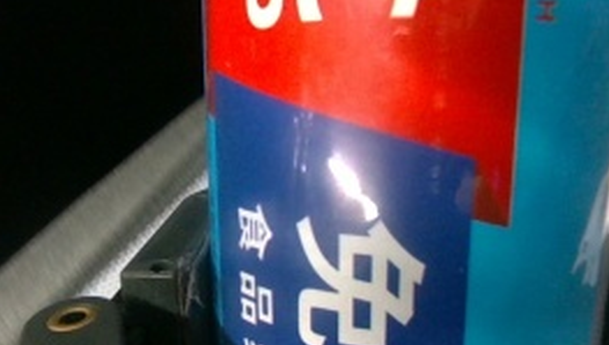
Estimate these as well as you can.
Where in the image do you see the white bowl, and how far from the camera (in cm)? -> no white bowl in view
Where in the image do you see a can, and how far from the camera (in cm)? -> column 406, row 197, 5 cm
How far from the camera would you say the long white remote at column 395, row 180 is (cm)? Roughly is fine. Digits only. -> can't see any long white remote
